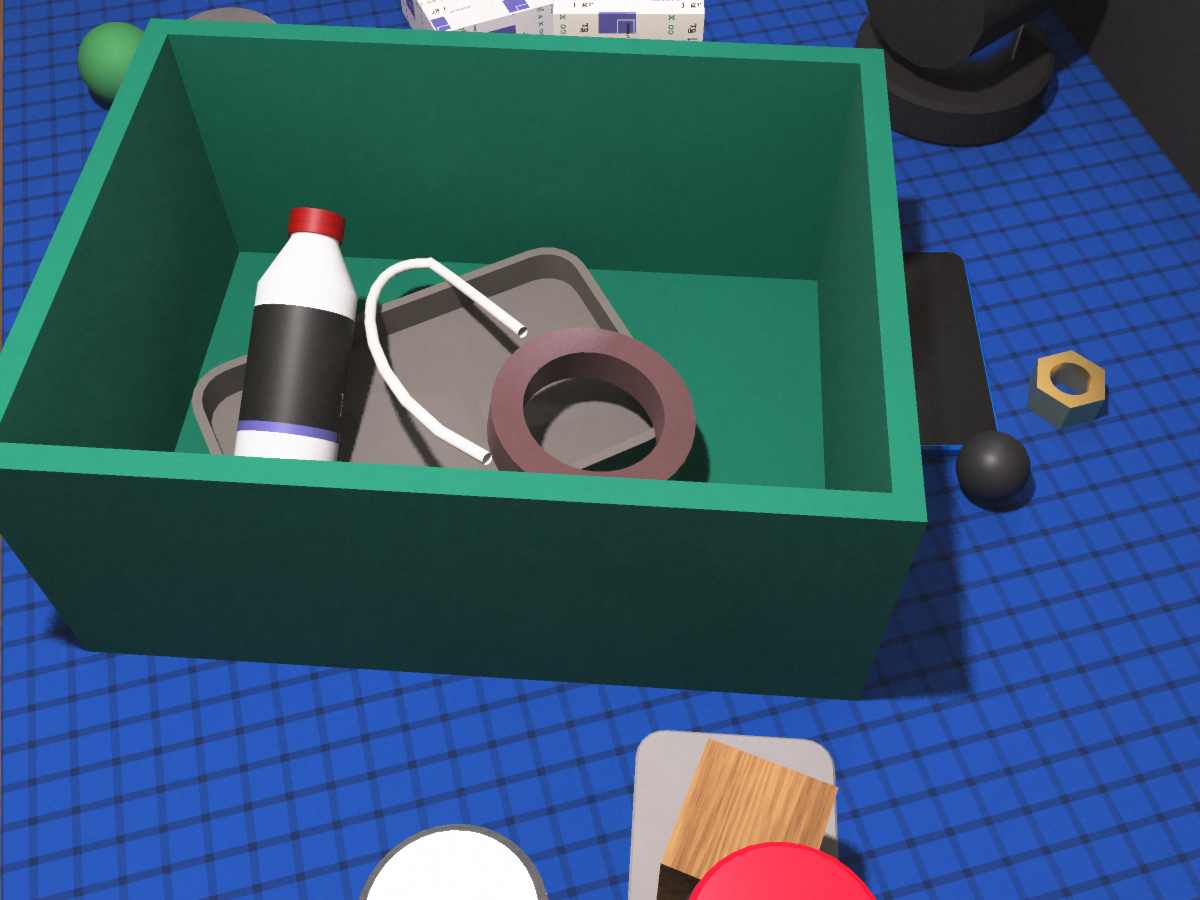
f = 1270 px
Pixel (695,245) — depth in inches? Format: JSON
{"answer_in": 31}

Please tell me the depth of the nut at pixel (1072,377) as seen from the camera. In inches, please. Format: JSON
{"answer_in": 30}

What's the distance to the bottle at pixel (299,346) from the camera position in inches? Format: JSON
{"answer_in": 26}

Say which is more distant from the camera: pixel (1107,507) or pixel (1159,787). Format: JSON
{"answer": "pixel (1107,507)"}

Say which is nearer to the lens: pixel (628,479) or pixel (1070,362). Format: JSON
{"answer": "pixel (628,479)"}

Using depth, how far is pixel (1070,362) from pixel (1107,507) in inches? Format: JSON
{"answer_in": 4}

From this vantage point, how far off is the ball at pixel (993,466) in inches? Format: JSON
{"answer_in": 27}

